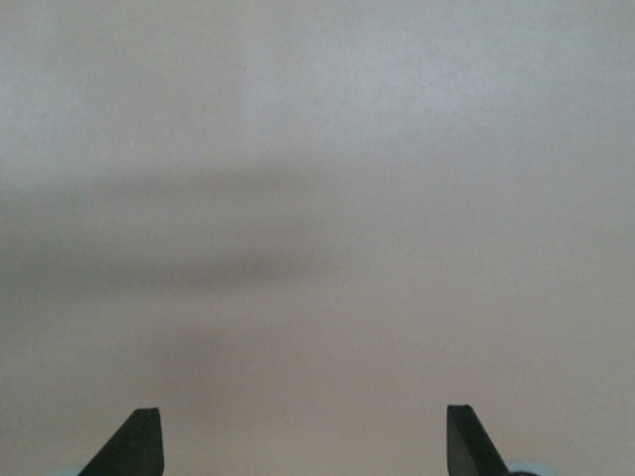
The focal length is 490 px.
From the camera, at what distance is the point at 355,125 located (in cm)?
56.0

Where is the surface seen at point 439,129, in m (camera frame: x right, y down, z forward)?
(0.142, -0.127, 0.558)

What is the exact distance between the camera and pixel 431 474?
669 mm

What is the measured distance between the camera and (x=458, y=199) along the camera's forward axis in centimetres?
57.8

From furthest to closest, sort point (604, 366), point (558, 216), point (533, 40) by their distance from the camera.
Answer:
point (604, 366), point (558, 216), point (533, 40)

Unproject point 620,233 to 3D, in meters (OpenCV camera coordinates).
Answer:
(0.377, -0.006, 0.582)

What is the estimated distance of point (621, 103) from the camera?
1.788ft

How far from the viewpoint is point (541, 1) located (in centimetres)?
52.2

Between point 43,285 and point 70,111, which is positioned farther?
point 43,285

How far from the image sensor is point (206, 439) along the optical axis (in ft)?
2.171

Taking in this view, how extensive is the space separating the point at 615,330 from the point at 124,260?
634mm

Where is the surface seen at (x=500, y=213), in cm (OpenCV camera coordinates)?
(22.3, -3.0, 58.0)

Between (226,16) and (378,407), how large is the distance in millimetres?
518

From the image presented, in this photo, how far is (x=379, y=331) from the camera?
621 mm

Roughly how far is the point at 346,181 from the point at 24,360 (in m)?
0.477

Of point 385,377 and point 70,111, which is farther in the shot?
point 385,377

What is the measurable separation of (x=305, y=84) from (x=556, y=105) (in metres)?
0.292

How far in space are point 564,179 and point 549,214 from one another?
45 millimetres

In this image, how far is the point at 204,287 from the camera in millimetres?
612

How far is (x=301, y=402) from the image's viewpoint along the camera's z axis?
25.46 inches

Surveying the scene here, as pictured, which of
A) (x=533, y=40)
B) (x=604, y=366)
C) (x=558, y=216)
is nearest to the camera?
(x=533, y=40)

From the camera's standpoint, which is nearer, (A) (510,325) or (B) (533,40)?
(B) (533,40)

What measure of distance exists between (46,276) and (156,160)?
0.678ft
